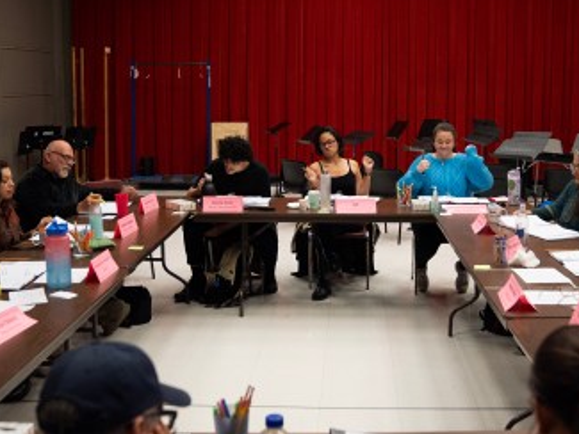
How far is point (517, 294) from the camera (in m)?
3.220
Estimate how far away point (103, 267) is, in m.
3.718
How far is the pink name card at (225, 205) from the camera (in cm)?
571.5
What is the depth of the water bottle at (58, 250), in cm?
353.9
